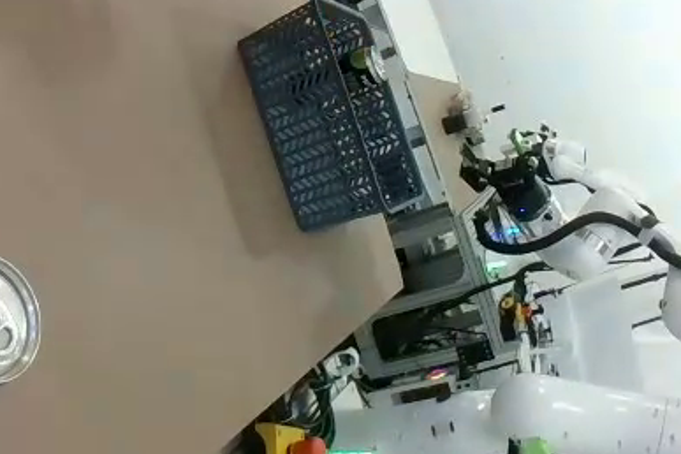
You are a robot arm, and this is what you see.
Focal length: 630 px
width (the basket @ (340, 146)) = 0.18 m.
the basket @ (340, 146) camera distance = 0.79 m.
